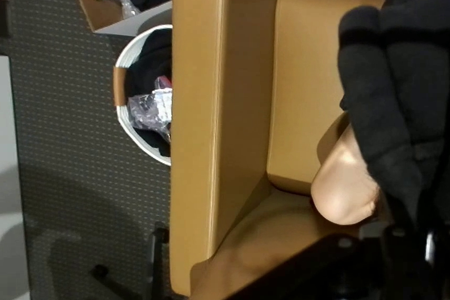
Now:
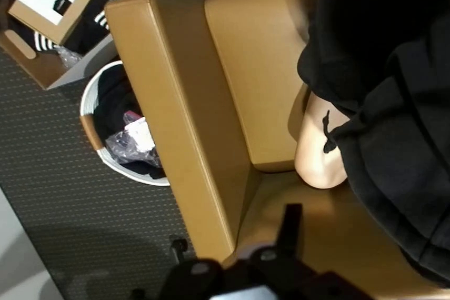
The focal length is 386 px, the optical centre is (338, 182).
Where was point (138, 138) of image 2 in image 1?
[161, 106]
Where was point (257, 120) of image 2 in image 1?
[288, 129]
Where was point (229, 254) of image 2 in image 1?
[203, 260]
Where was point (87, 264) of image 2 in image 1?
[63, 221]
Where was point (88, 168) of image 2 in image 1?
[104, 125]
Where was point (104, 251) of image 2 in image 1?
[85, 214]
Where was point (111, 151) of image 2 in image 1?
[130, 111]
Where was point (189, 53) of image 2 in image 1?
[244, 31]
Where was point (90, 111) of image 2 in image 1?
[127, 65]
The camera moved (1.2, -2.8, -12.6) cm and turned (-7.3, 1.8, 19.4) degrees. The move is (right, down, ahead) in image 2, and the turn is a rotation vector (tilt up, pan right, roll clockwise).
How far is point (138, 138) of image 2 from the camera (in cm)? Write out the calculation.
In image 1: (161, 106)
Lens distortion: small
With the camera's turn undone = (161, 106) rotated by (7.3, -1.8, -19.4) degrees = (118, 121)
Shift in x = 118 - 138 = -20 px
Pixels from centre = 118 - 338 = -220 px
Depth = (focal length * move right - pixels from centre * move ahead) / shift = (386 * 1.2 - (-220) * (-12.6)) / (-20) = (463.2 - 2772) / (-20) = -2308.8 / (-20) = 115.4 cm
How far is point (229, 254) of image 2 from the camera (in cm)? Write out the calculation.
In image 1: (203, 260)
Lens distortion: small
With the camera's turn undone = (203, 260) rotated by (7.3, -1.8, -19.4) degrees = (218, 253)
Shift in x = 218 - 229 = -11 px
Pixels from centre = 218 - 338 = -120 px
Depth = (focal length * move right - pixels from centre * move ahead) / shift = (386 * 1.2 - (-120) * (-12.6)) / (-11) = (463.2 - 1512) / (-11) = -1048.8 / (-11) = 95.3 cm
